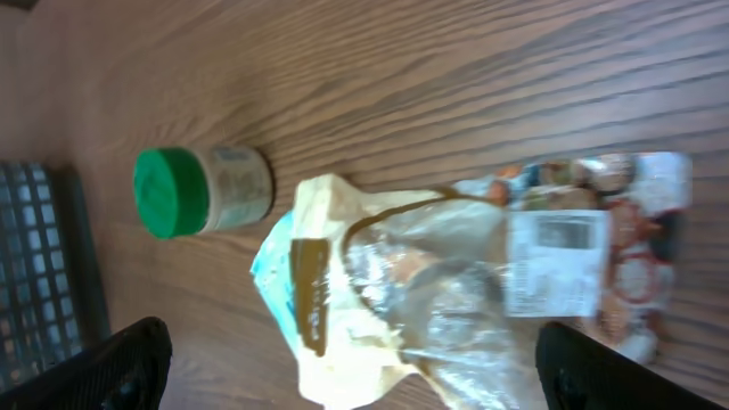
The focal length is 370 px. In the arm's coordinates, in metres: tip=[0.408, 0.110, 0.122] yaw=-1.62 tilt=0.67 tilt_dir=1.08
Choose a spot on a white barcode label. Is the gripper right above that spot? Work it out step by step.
White barcode label: at (558, 238)
Spot straight below the gripper: (498, 240)
Offset right in the picture ≈ 0.028 m
Offset up in the picture ≈ 0.006 m
Picture right, in the arm's axes = (cos(yaw), sin(yaw)) = (cos(-1.62), sin(-1.62)) = (-0.049, -0.999)
Picture up, in the arm's axes = (-sin(yaw), cos(yaw)) = (0.999, -0.049)
Move = offset right × picture right + offset up × picture up = 0.028 × (-0.049, -0.999) + 0.006 × (0.999, -0.049) = (0.005, -0.028) m
Target = tip + move = (0.408, 0.110) + (0.005, -0.028) = (0.413, 0.082) m
Length of the move = √(0.005² + (-0.028)²) = 0.028 m
Lined up (within 0.02 m)? 0.028 ≥ 0.02, so no
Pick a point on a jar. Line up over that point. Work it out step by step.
Jar: at (203, 188)
Spot straight below the gripper: (498, 240)
Offset right in the picture ≈ -0.186 m
Offset up in the picture ≈ 0.019 m
Picture right, in the arm's axes = (cos(yaw), sin(yaw)) = (cos(-1.62), sin(-1.62)) = (-0.049, -0.999)
Picture up, in the arm's axes = (-sin(yaw), cos(yaw)) = (0.999, -0.049)
Move = offset right × picture right + offset up × picture up = -0.186 × (-0.049, -0.999) + 0.019 × (0.999, -0.049) = (0.028, 0.185) m
Target = tip + move = (0.408, 0.110) + (0.028, 0.185) = (0.436, 0.295) m
Length of the move = √(0.028² + 0.185²) = 0.187 m
Lined up before moving (within 0.02 m)? 0.187 ≥ 0.02, so no
